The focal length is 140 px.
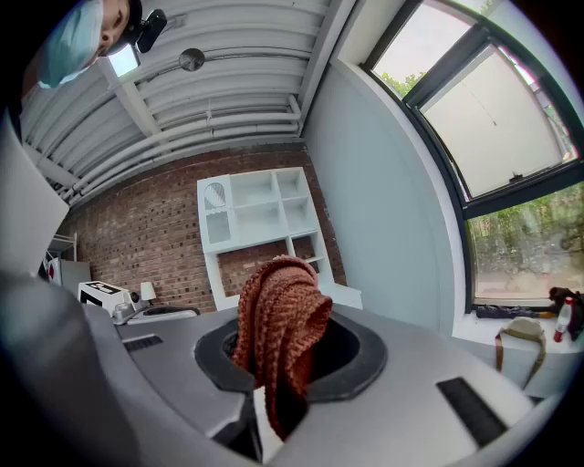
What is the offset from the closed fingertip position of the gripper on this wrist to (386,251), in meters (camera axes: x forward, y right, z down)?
(0.813, 0.705, 0.088)

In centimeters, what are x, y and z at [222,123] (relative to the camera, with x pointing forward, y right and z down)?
(110.9, -73.7, -112.8)

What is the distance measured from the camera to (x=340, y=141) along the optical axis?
110.9cm

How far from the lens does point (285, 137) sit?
1.581 m

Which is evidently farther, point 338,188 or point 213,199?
point 338,188

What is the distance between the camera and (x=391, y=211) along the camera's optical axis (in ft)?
2.648

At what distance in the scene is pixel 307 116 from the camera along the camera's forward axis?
1.527 m

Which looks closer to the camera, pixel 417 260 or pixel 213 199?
pixel 417 260

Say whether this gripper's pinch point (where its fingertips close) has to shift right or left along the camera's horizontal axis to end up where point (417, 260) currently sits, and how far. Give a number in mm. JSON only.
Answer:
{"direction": "right", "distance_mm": 772}

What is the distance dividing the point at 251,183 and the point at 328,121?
103.7 cm

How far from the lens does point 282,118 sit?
4.080 ft

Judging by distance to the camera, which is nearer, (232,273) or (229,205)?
(229,205)

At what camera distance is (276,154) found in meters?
1.638

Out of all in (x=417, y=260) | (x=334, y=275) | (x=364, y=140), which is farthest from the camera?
(x=334, y=275)

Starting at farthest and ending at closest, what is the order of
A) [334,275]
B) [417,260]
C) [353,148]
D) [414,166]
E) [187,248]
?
[334,275]
[187,248]
[353,148]
[417,260]
[414,166]

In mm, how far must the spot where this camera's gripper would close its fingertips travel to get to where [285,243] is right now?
1355

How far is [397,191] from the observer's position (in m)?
0.733

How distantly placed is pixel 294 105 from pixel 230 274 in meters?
2.038

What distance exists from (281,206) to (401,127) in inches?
41.25

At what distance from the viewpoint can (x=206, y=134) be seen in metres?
1.181

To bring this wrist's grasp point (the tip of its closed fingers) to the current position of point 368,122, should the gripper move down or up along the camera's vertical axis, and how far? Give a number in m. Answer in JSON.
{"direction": "up", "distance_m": 0.844}

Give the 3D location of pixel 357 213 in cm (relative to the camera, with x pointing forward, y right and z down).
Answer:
(116.5, 57.0, -16.8)

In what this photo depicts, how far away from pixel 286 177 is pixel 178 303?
176.2 cm

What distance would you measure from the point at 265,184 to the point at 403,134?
1.293m

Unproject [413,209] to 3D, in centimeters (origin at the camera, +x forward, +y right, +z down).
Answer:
(65.1, 70.4, -13.7)

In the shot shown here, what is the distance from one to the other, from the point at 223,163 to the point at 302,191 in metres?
1.033

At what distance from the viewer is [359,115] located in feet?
2.623
